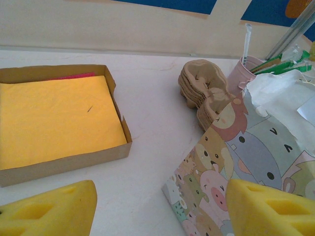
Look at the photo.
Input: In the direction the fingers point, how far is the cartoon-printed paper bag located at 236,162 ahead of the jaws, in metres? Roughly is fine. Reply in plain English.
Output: 0.08 metres along the approach axis.
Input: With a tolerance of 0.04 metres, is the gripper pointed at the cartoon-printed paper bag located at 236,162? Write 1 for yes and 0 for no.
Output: 0
